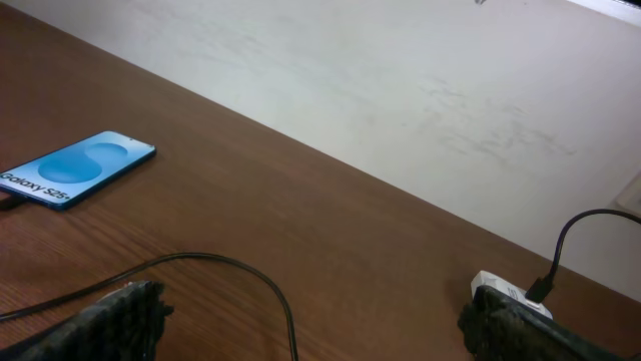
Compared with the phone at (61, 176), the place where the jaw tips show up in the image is lower.
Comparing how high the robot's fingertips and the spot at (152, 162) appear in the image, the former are lower.
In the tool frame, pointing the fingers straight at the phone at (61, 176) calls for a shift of 27.6 cm left and 7.0 cm down.
